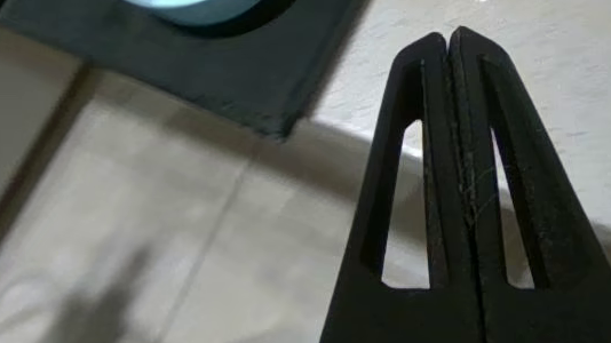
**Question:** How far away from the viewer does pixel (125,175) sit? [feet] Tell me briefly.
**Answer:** 4.8 ft or so.

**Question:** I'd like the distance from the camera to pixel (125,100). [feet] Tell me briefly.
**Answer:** It's 5.0 ft away.

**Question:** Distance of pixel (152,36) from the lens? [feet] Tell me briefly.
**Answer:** That's 1.6 ft.

